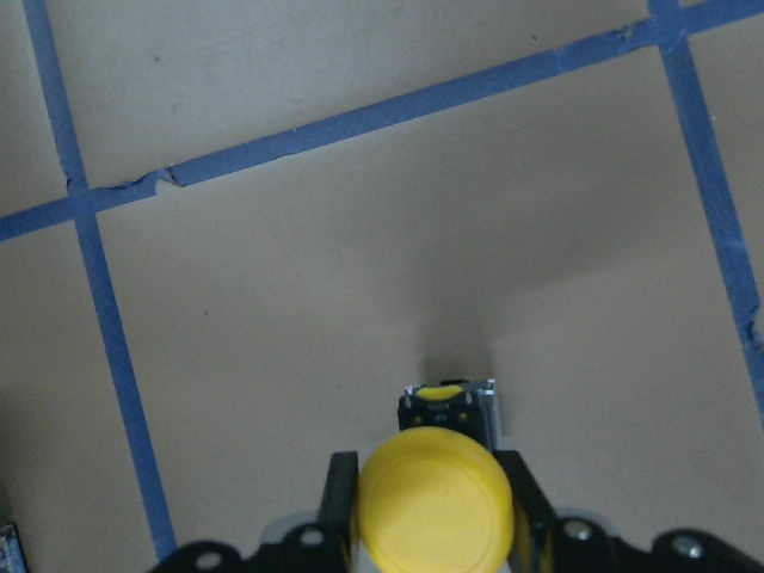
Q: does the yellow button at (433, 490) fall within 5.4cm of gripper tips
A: Yes.
